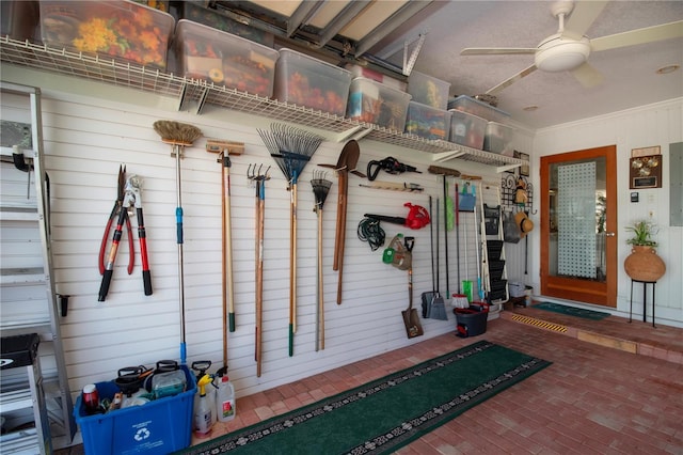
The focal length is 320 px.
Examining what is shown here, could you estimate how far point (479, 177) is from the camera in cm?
430

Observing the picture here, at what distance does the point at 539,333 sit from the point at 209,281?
13.0ft

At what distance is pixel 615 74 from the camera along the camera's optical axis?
3422 millimetres

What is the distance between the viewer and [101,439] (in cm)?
169

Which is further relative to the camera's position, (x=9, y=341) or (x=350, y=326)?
(x=350, y=326)

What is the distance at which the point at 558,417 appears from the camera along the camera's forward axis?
2.28 m

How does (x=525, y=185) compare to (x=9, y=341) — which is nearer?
(x=9, y=341)

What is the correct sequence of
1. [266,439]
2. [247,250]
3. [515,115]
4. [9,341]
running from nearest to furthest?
[9,341]
[266,439]
[247,250]
[515,115]

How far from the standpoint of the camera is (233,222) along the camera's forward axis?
8.00 ft

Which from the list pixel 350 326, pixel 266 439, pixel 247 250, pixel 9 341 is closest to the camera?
pixel 9 341

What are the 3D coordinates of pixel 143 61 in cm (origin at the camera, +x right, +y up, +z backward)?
(-113, 95, -180)

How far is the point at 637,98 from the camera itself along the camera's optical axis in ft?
13.4

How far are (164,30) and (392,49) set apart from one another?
6.38ft

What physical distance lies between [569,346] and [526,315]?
0.91m

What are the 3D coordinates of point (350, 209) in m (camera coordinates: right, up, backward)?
(0.09, 0.17, -3.10)

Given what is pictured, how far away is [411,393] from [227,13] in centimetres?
316

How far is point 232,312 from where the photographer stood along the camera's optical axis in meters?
2.38

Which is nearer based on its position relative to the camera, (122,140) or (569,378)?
(122,140)

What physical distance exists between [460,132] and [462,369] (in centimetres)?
246

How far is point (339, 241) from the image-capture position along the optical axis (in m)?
2.92

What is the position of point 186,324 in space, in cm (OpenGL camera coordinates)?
(-111, -69, -226)

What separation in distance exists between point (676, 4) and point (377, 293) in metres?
3.29

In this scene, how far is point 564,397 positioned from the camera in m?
2.53
